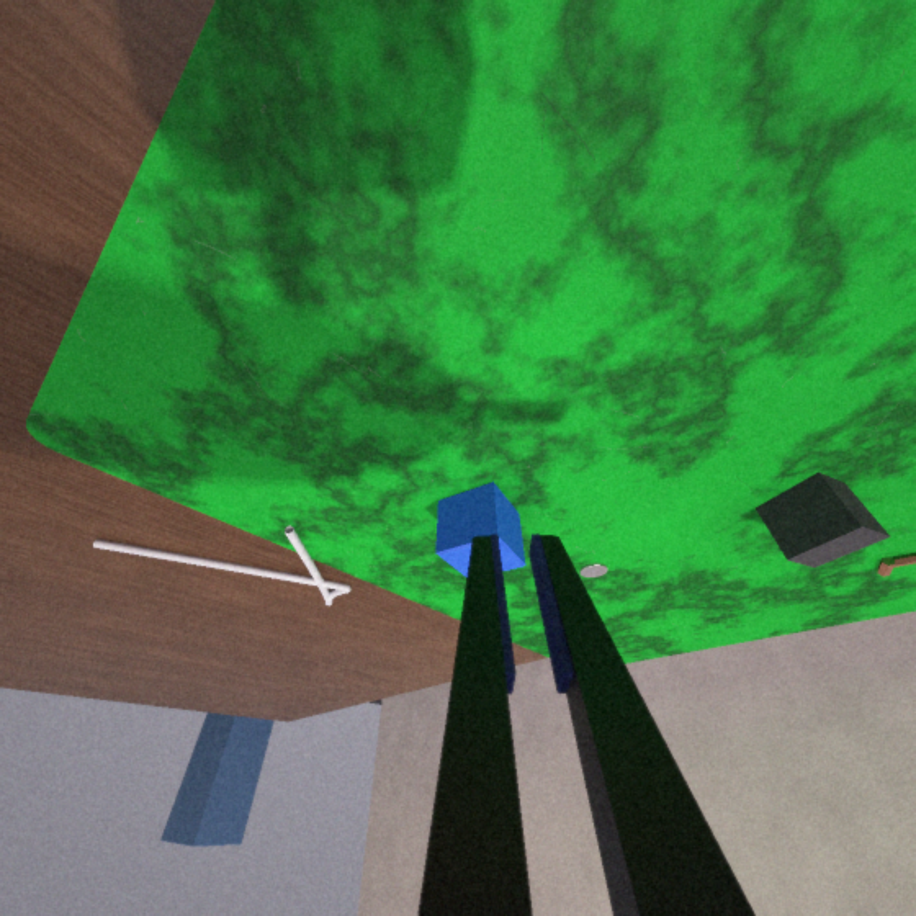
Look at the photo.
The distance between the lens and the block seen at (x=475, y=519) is 19.2 centimeters.
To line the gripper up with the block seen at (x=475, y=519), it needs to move 0.6 centimeters to the left.
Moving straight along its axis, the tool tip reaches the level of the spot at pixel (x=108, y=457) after 8.3 centimeters.
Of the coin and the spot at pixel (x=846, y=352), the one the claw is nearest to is the spot at pixel (x=846, y=352).
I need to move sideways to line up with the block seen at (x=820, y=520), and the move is 16.3 centimeters to the right.
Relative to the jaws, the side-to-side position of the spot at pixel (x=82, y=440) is 18.9 centimeters to the left.
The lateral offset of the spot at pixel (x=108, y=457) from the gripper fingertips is 18.5 centimeters to the left.
